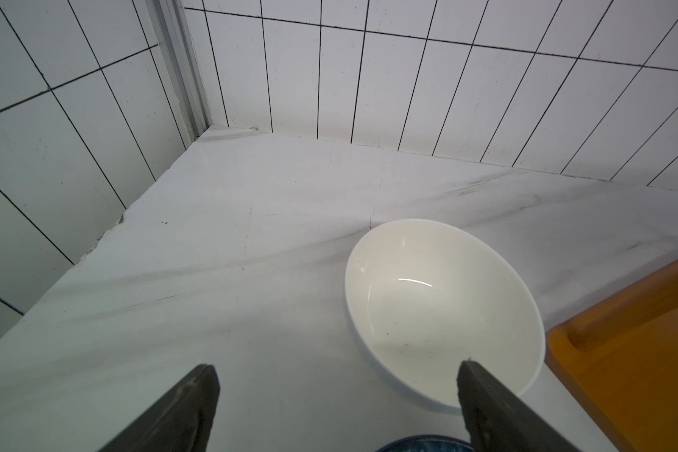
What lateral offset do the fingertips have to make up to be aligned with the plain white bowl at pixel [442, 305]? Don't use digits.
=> nine centimetres to the right
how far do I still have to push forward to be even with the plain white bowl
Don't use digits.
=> nine centimetres
